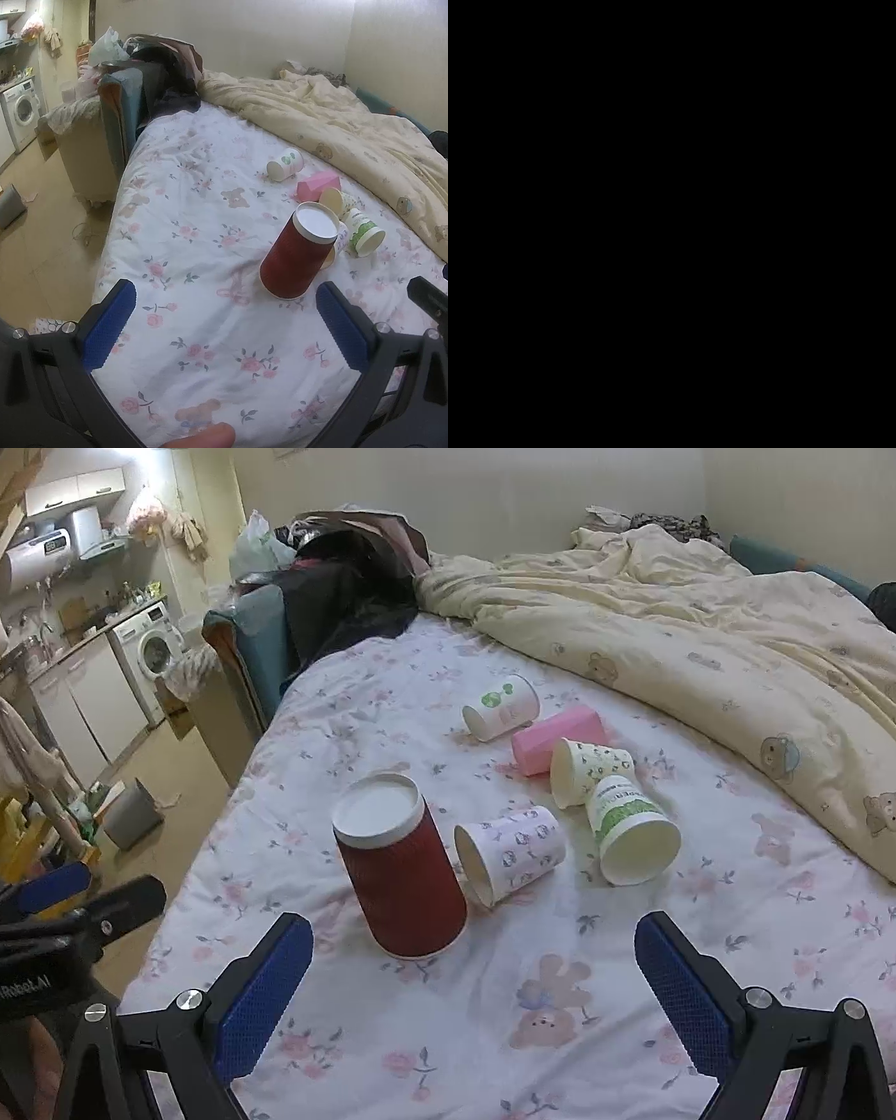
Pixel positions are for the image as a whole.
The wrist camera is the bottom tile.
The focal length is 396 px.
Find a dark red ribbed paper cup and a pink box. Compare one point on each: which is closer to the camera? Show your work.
Dark red ribbed paper cup: at (404, 875), depth ≈ 23.5 cm
Pink box: at (549, 737), depth ≈ 40.7 cm
Compare the depths: 23.5 < 40.7
Answer: dark red ribbed paper cup
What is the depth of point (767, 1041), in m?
0.049
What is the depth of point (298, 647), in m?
0.651
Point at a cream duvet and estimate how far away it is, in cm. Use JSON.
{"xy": [745, 648], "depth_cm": 48.3}
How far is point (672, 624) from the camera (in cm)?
57.6
